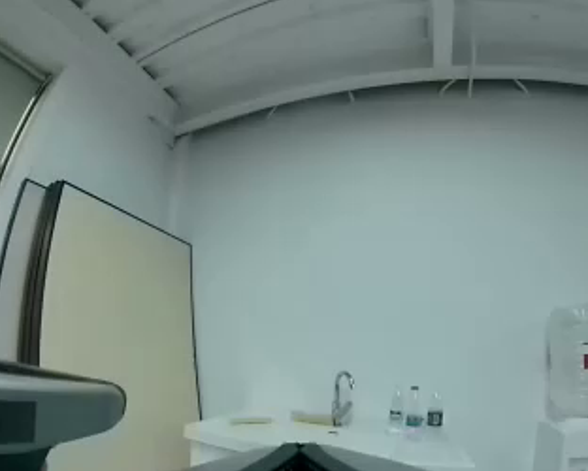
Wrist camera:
(1) Is point (x=374, y=161) more distant from the camera than 1 m? Format: JSON
Solution: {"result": true}
(2) Given point (x=270, y=417) and point (x=76, y=157), return the one closer to the camera. Format: JSON
Solution: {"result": "point (x=270, y=417)"}
(3) camera to point (x=140, y=249) distance pls
In m, please. Format: JSON
Solution: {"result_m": 1.44}
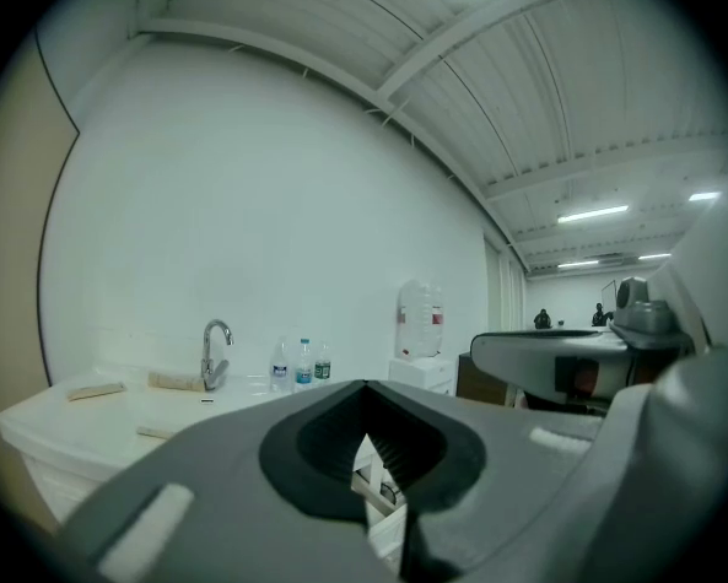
(4) Is point (x=235, y=319) more distant from the camera than 1 m? Format: JSON
Solution: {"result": false}
(5) Given point (x=495, y=387) and point (x=228, y=262), return the one closer to the camera. Format: JSON
Solution: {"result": "point (x=228, y=262)"}
(6) camera to point (x=346, y=201) distance pls
In m, please. Format: JSON
Solution: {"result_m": 0.98}
